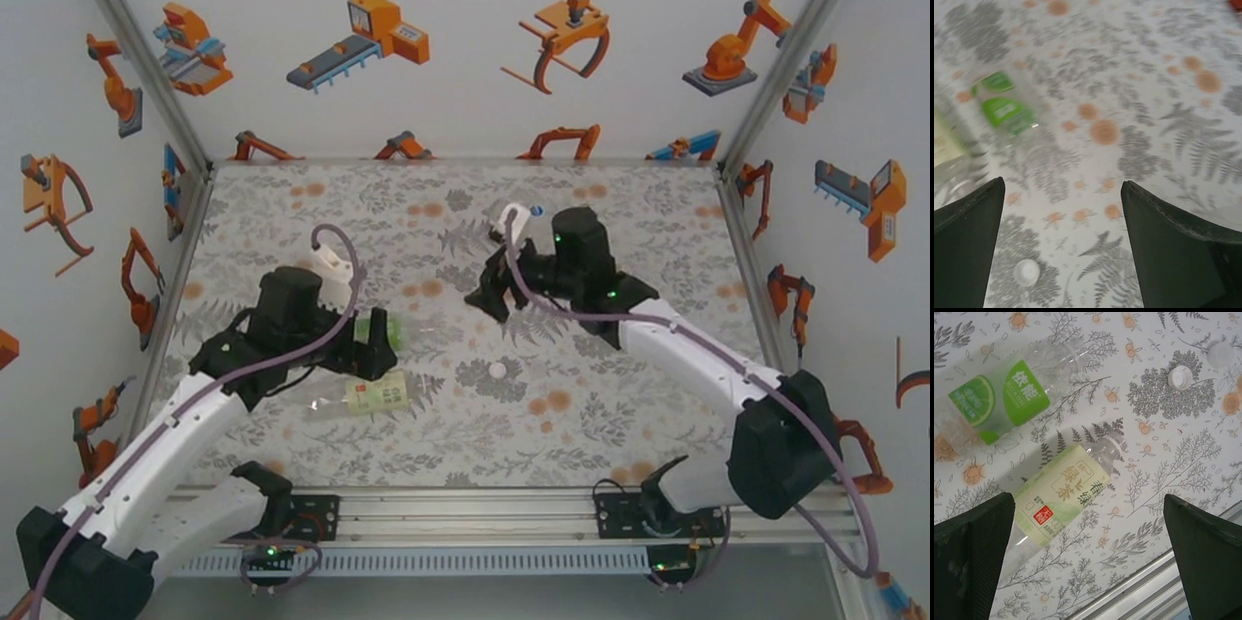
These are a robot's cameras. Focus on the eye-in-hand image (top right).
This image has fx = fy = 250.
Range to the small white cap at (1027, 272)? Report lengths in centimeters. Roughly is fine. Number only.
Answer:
31
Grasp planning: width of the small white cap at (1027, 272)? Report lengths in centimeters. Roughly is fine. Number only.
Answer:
3
